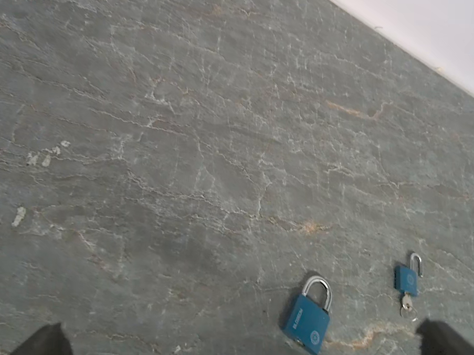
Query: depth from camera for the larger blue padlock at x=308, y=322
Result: It's roughly 0.323 m from the lens.
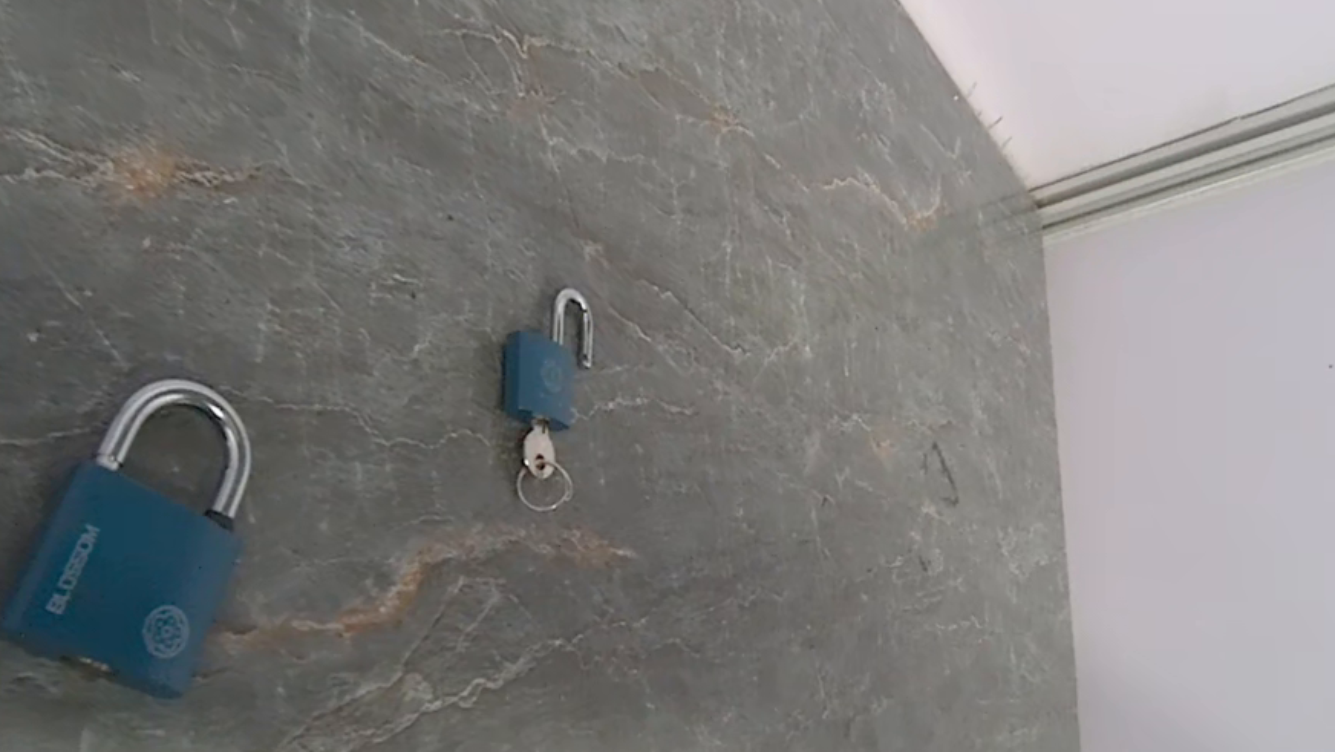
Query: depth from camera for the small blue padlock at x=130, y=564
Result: It's roughly 0.211 m from the lens.
